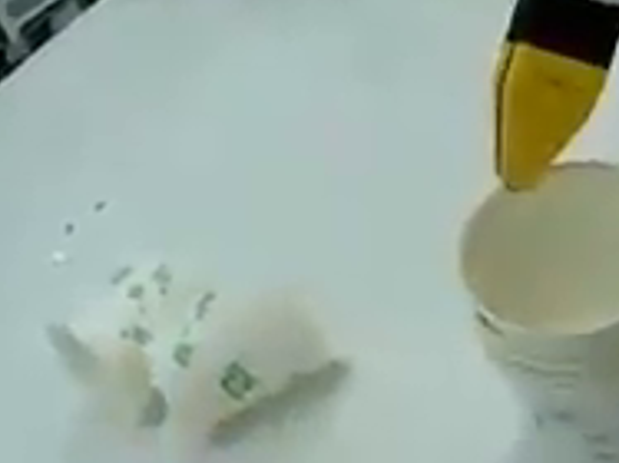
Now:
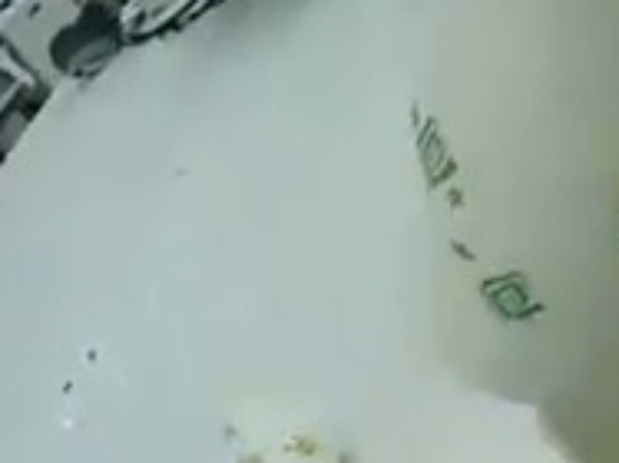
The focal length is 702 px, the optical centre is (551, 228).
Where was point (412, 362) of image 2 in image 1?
[382, 271]
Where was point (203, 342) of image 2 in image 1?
[206, 219]
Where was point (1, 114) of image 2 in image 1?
out of view
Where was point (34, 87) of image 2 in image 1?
out of view
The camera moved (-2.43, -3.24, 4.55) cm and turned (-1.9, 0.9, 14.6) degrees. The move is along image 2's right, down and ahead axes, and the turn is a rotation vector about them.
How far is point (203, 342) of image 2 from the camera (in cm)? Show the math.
In image 1: (206, 219)
Lens distortion: too large to triangulate
Estimated depth: about 41.3 cm
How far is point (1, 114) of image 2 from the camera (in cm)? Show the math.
In image 1: out of view, so can't triangulate
Estimated depth: about 216.9 cm
